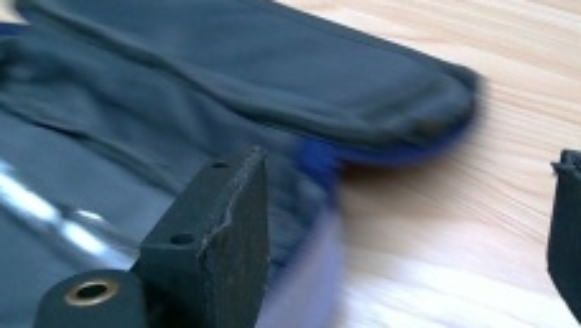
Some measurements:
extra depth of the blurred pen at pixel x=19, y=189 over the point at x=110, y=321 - 16.3 centimetres.
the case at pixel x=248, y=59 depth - 22.3 centimetres.
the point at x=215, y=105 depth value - 20.2 centimetres.
